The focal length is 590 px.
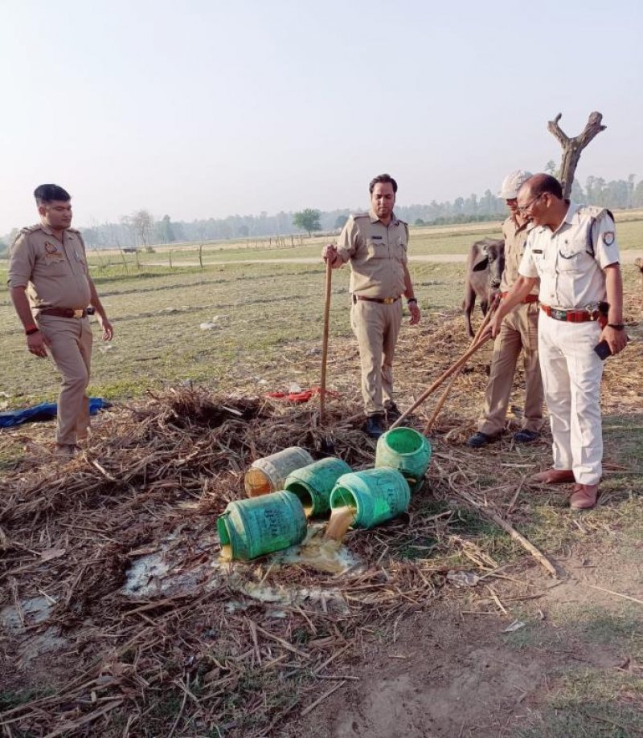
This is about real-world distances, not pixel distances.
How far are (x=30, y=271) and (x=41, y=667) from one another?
3.12 meters

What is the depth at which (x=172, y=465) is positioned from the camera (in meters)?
4.42

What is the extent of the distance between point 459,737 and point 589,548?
5.13 ft

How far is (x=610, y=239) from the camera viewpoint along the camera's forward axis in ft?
11.2

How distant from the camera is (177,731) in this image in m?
2.25

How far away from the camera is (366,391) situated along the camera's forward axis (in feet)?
16.8

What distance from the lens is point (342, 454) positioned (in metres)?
4.60

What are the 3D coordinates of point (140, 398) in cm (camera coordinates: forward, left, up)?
(689, 212, -35)

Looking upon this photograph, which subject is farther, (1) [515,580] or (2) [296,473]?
(2) [296,473]

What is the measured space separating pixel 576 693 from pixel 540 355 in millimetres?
2118

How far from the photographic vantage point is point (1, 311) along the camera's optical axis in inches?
731

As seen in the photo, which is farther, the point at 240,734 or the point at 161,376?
the point at 161,376

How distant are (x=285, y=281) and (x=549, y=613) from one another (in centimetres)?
1995

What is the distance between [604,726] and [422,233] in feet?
239

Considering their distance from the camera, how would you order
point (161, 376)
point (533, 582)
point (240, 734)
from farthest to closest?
point (161, 376), point (533, 582), point (240, 734)

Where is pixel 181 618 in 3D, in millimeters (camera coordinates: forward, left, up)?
(2818, 670, -1194)

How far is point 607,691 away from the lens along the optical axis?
228cm

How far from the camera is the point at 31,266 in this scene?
4672 millimetres

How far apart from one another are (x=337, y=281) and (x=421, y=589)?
17.5 metres

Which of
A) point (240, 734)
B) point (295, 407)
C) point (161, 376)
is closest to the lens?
point (240, 734)

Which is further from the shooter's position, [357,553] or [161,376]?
[161,376]

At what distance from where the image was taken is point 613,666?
7.91 ft

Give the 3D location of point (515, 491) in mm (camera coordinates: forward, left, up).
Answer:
(3973, -1307, -828)
